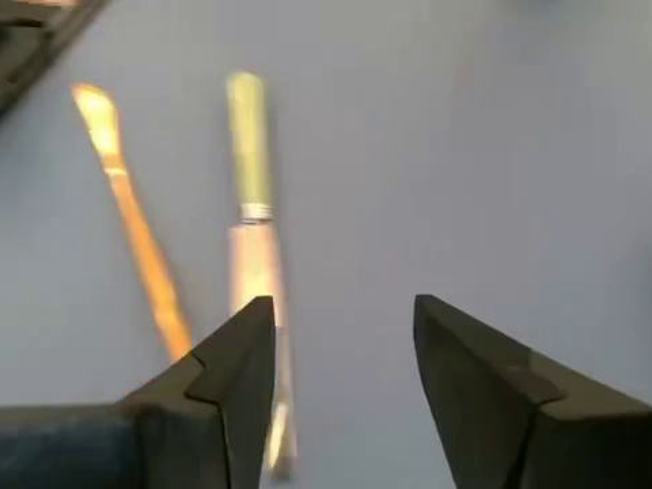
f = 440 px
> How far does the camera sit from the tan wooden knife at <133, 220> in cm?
About 22.1 cm from the camera.
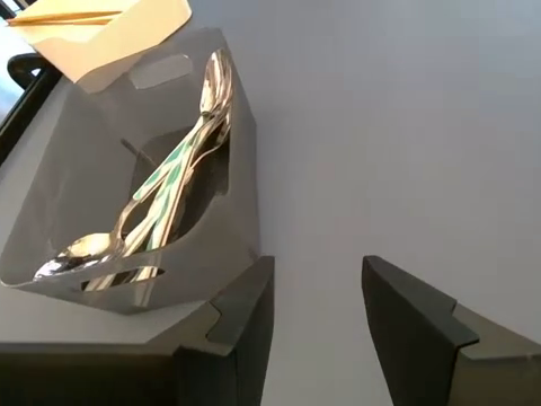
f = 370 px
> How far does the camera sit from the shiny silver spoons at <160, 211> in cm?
About 26.3 cm from the camera.
